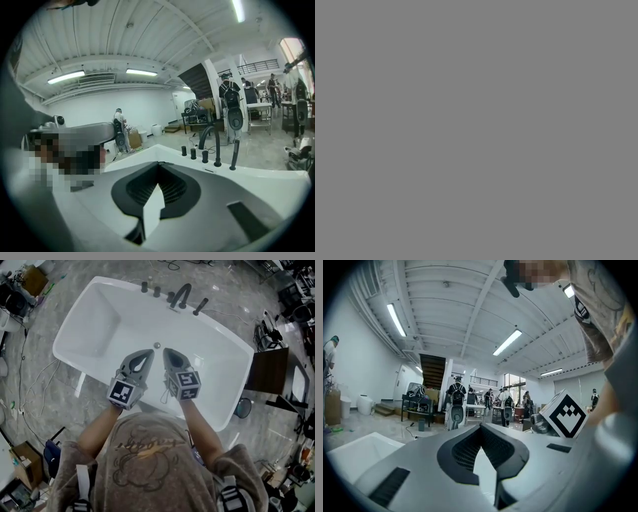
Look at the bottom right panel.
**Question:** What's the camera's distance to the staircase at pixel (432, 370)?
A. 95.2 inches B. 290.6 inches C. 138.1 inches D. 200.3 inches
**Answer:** C

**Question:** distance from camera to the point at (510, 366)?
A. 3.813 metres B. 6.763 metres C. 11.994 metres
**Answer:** A

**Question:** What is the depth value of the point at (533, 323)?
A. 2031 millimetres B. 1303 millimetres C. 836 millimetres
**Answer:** B

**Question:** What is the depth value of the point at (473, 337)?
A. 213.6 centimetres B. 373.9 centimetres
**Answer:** A

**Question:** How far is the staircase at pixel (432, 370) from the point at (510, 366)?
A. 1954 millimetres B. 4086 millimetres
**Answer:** B

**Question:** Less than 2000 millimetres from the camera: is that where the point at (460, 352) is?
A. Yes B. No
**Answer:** B

